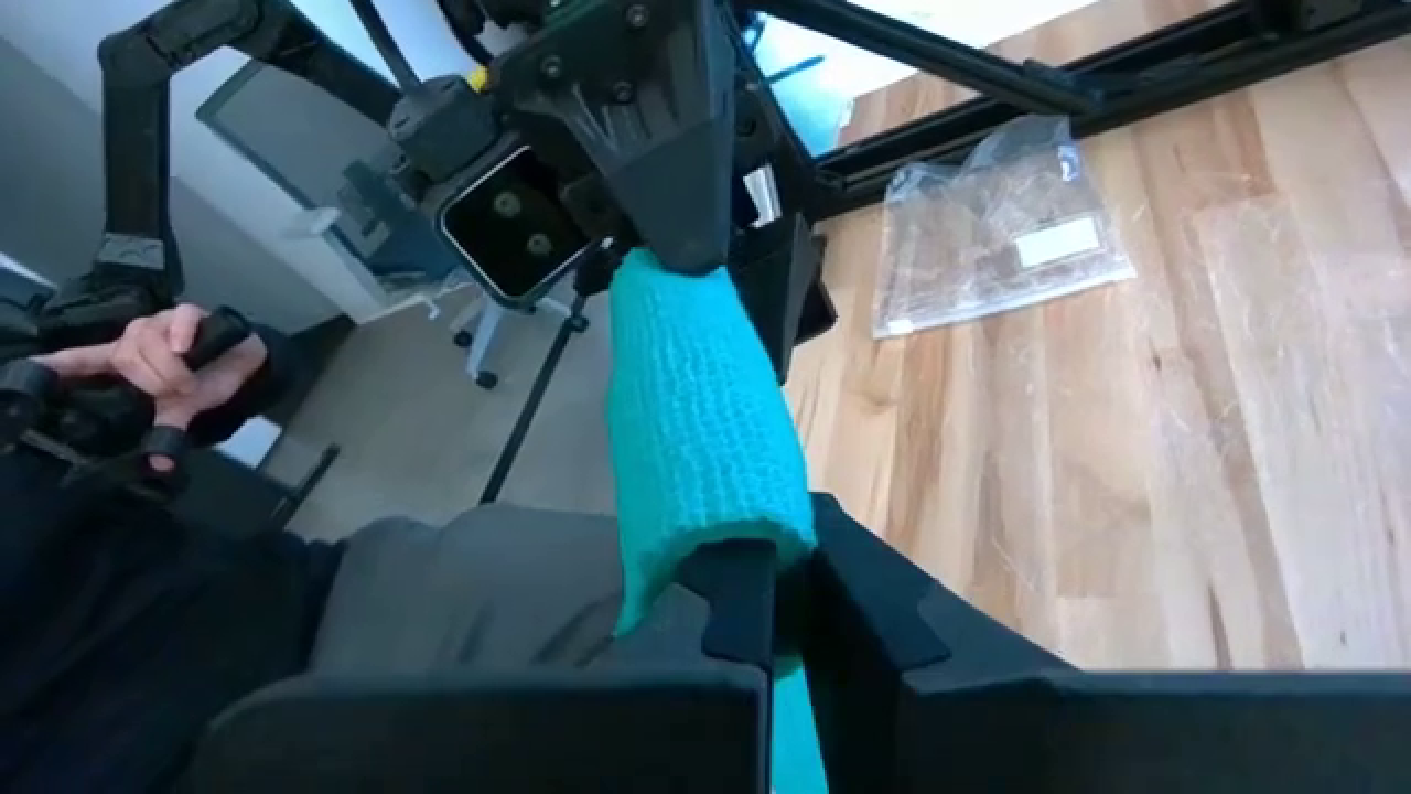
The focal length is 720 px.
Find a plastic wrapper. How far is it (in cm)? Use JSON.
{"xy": [1002, 234], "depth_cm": 48.4}
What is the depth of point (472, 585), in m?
0.660
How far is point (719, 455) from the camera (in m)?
0.091
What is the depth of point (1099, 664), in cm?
30.9
